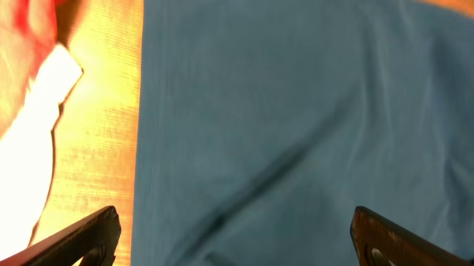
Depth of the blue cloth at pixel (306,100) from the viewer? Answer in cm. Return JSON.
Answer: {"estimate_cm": 25.5}
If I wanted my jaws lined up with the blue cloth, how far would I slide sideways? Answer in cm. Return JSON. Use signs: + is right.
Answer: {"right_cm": 7.4}
